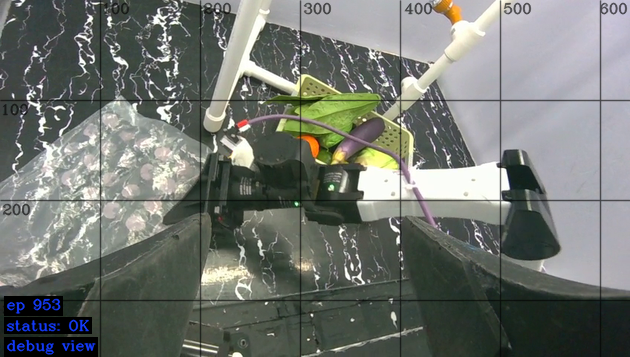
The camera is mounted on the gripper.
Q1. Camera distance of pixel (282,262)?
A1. about 56 centimetres

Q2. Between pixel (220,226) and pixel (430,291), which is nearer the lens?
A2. pixel (430,291)

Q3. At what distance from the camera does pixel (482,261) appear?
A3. about 9 centimetres

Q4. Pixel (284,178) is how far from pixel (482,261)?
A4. about 33 centimetres

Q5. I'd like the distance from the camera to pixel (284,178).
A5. about 41 centimetres

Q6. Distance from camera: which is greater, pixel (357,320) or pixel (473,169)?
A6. pixel (357,320)

